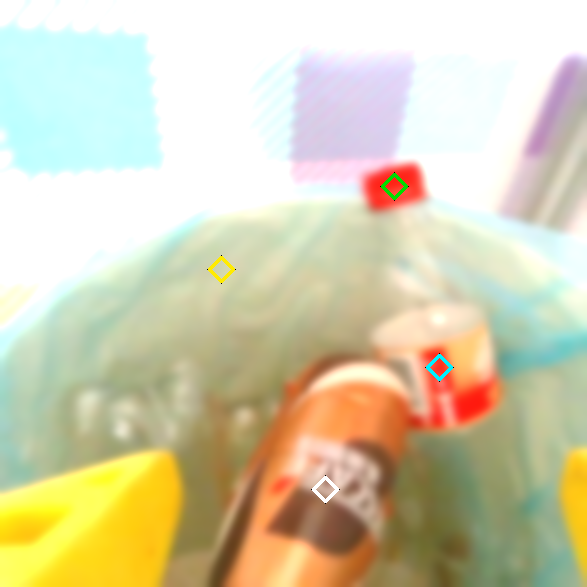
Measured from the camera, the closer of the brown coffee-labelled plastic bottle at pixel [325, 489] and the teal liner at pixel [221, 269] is the brown coffee-labelled plastic bottle.
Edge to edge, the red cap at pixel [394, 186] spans 19 mm.
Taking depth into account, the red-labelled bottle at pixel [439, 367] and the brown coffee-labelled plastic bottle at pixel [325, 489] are 88 mm apart.
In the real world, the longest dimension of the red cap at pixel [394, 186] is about 29 mm.
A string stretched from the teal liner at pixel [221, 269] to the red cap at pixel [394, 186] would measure 90 mm.
